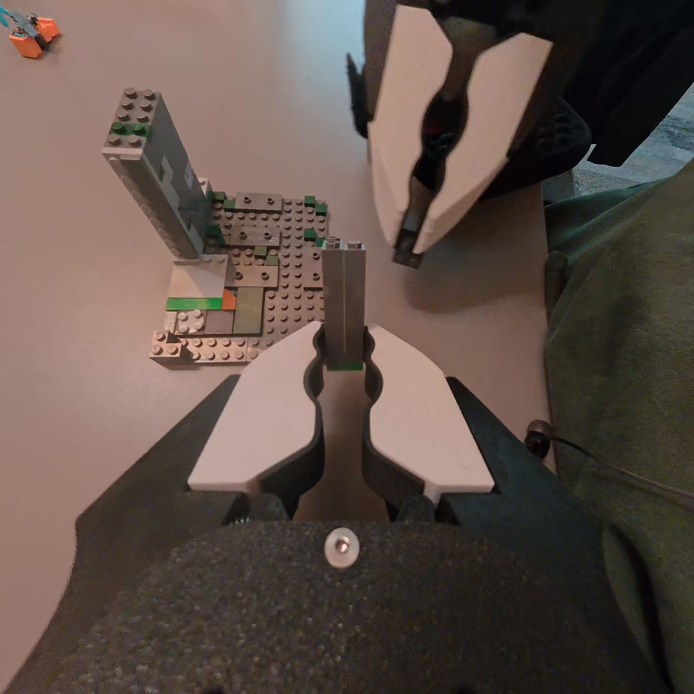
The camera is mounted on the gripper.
the baseplate at (296, 300) depth from viewpoint ... 18.8 centimeters
depth to the worktop at (262, 94) ... 26.5 centimeters
closest to lens, the grey tower at (157, 169) or the tall grey column at (345, 300) ... the tall grey column
point (394, 71) camera depth ... 12.7 centimeters
